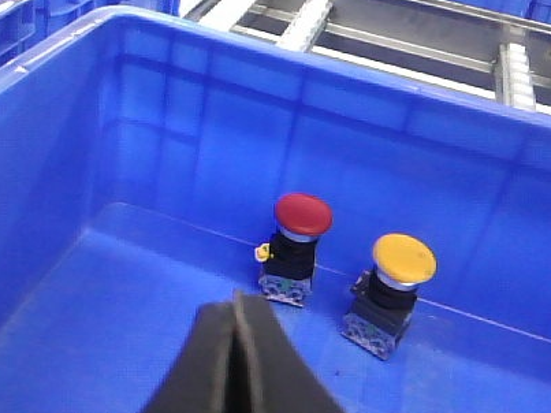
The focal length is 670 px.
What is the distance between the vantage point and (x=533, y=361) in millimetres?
463

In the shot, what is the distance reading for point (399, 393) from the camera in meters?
0.42

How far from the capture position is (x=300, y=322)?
0.45 m

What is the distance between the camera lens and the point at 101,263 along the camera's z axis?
0.46 m

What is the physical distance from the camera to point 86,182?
1.518ft

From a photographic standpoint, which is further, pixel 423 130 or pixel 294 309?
pixel 294 309

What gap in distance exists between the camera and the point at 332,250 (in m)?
0.49

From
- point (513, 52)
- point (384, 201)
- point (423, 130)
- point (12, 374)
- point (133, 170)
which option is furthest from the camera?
point (513, 52)

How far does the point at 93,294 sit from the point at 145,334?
47mm

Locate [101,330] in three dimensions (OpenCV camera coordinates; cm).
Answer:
(-10.8, 7.6, 41.4)

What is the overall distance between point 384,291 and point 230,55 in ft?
0.58

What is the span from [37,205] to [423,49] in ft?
2.44

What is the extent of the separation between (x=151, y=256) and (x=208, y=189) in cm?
6.3

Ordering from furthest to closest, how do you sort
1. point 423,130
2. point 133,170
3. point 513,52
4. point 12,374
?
point 513,52, point 133,170, point 423,130, point 12,374

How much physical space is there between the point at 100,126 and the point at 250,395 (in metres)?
0.39

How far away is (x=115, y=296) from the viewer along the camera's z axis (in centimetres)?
43.9

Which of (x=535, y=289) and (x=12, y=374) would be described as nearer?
(x=12, y=374)

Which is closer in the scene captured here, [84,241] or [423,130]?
[423,130]

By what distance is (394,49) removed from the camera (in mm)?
999

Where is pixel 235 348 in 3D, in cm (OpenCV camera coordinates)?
(-0.6, 2.0, 9.8)

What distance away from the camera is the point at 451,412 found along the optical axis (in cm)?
42.0

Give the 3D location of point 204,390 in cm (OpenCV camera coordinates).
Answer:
(-0.9, 2.3, 8.5)

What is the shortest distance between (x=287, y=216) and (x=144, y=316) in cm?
11.2
